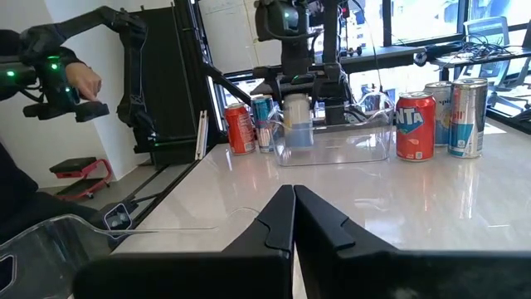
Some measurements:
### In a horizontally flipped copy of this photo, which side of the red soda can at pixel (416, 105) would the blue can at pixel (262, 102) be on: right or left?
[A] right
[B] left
[A] right

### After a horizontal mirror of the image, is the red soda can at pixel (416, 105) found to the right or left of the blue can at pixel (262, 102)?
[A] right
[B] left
[B] left

